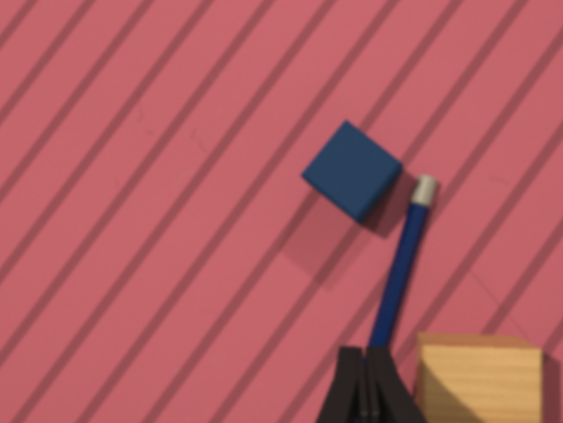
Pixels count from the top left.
* **the cube at pixel (353,171) z distance from camera (centimetres):** 23.8
* **the spot at (293,35) z distance from camera (centimetres):** 28.1
* **the pencil at pixel (400,271) z distance from camera (centimetres):** 25.3
* **the spot at (480,258) z distance from camera (centimetres):** 25.5
